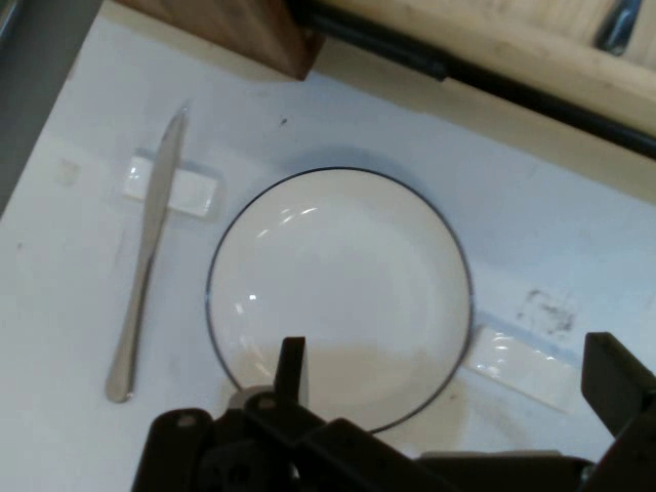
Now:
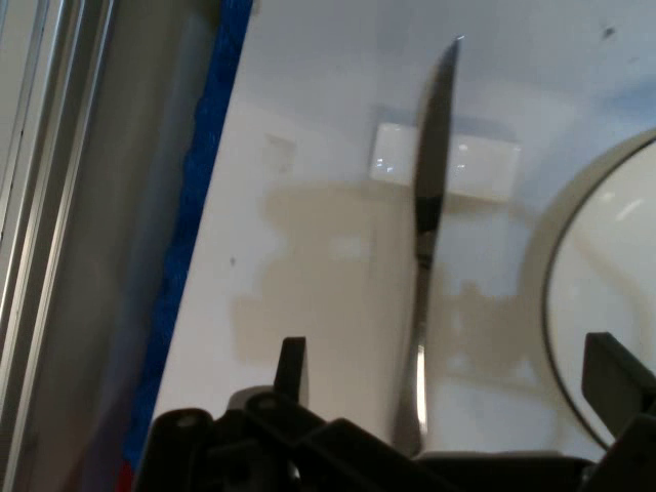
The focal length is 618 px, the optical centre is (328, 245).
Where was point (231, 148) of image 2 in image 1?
[35, 164]
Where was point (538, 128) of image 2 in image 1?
[236, 175]
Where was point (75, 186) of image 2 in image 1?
out of view
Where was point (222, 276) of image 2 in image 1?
[9, 255]
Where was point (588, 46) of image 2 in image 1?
[271, 129]
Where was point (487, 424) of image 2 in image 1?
[175, 378]
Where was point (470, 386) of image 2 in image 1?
[169, 349]
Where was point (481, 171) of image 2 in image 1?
[191, 195]
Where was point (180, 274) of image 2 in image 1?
hidden
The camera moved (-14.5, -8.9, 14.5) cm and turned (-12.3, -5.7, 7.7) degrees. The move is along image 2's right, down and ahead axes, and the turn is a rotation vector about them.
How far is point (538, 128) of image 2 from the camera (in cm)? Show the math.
In image 1: (236, 175)
Lens distortion: small
Without the rotation = (236, 175) rotated by (12.3, 5.7, -7.7) degrees = (277, 47)
Shift in x = 277 - 538 = -261 px
Pixels from centre = 277 - 328 = -51 px
Depth = (focal length * move right - pixels from centre * move ahead) / shift = (618 * (-14.5) - (-51) * 14.5) / (-261) = (-8961 - (-739.5)) / (-261) = -8221.5 / (-261) = 31.5 cm
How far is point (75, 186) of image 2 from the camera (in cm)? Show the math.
In image 1: out of view, so can't triangulate
Depth by eye ~ 44.7 cm
